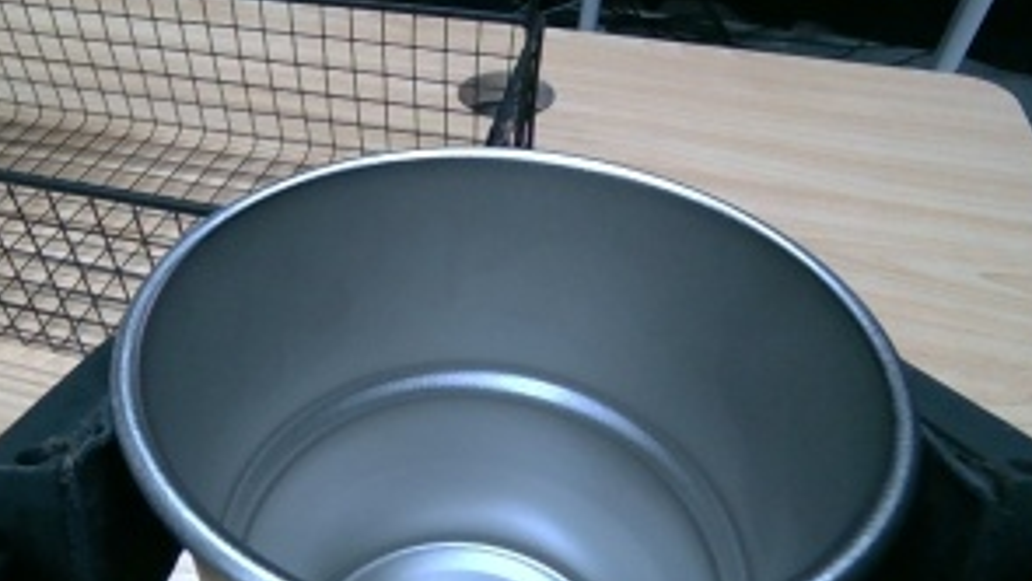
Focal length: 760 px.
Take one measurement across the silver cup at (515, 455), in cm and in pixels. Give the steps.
Physical size ≈ 6.6 cm
Endpoints: (127, 455), (911, 455)
Apparent size = 911 − 127 = 784 px
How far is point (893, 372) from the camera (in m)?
0.071
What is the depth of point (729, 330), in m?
0.093
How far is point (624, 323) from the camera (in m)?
0.104
